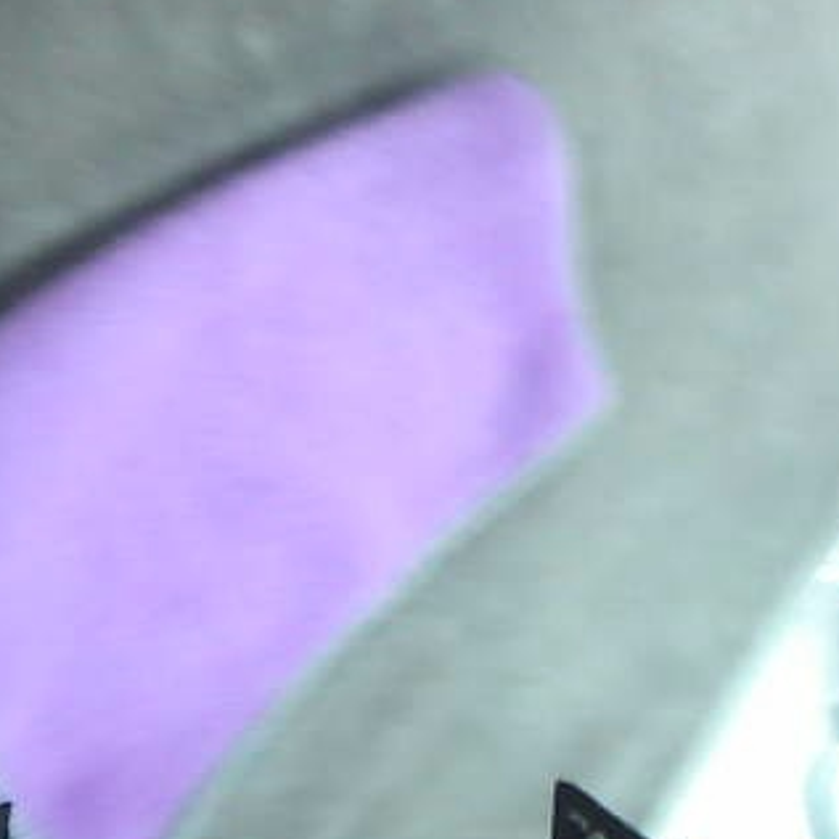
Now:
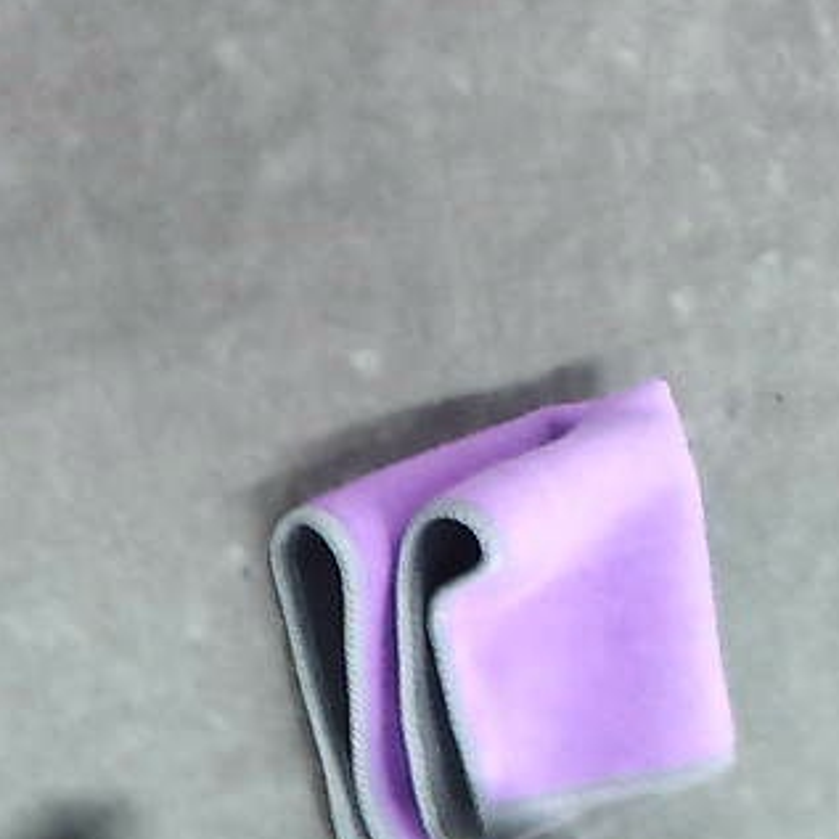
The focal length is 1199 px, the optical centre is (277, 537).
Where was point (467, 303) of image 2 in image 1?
out of view
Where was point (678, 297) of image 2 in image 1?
[271, 41]
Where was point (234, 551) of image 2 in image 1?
out of view
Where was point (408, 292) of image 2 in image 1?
out of view
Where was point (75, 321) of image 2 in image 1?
out of view
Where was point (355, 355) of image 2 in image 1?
out of view
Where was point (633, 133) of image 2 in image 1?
out of view
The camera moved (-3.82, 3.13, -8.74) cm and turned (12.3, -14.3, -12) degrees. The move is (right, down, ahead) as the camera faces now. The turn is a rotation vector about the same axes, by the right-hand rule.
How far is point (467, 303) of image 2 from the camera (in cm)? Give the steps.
Same point in image 1: out of view, so can't triangulate
Depth ≈ 35.5 cm
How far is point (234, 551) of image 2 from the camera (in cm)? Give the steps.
Same point in image 1: out of view, so can't triangulate
Depth ≈ 31.4 cm
